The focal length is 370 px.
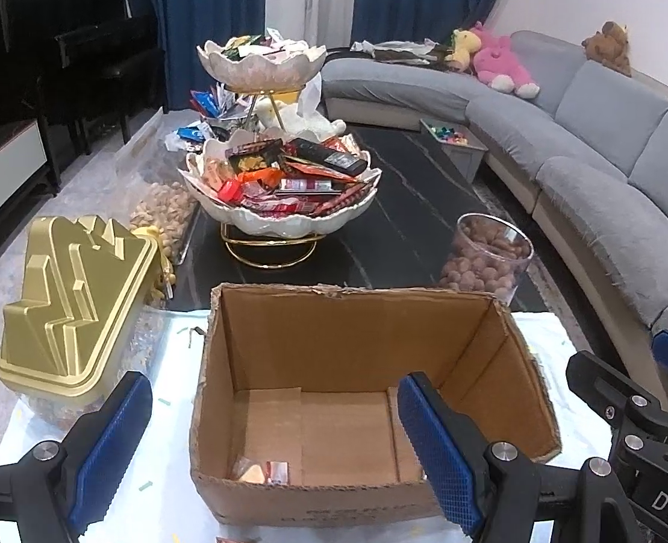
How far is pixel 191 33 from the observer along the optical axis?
6.401 feet

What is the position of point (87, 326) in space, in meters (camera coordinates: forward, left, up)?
(0.251, 0.199, -0.045)

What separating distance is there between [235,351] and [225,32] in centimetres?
241.2

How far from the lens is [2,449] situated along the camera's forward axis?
236 millimetres

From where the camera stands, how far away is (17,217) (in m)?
1.115

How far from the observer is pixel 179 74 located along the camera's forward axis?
210.7cm

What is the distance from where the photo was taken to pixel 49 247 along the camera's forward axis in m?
0.235

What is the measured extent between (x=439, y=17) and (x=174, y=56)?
1.859 metres

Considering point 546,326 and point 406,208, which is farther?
point 406,208

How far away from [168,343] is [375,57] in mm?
1923

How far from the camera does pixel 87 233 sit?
0.920ft

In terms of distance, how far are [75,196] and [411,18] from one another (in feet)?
7.704

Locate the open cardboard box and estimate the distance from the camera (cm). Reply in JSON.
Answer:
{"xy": [364, 345], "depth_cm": 31.9}

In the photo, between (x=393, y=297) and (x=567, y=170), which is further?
(x=567, y=170)

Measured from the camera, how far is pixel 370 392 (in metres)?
0.373

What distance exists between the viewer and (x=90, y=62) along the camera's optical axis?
4.110 feet

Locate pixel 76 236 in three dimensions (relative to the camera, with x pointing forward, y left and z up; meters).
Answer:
(0.264, 0.221, 0.032)

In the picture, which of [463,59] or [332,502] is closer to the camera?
[332,502]
